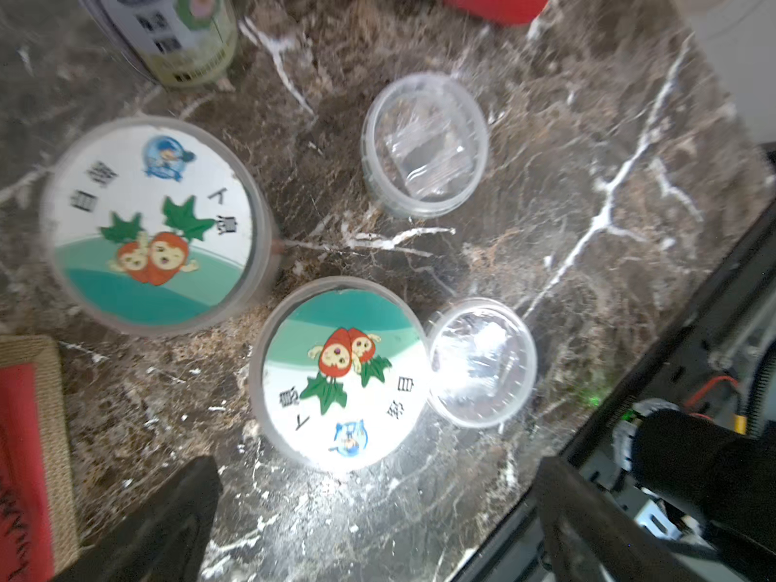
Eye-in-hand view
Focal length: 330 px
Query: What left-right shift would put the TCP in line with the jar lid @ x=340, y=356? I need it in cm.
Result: left 1.7cm
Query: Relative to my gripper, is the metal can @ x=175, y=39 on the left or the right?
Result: left
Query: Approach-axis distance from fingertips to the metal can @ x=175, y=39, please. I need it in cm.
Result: about 14.9cm
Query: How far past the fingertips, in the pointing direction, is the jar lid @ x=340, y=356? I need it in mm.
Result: about 56mm
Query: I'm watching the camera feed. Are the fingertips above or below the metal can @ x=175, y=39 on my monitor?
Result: below
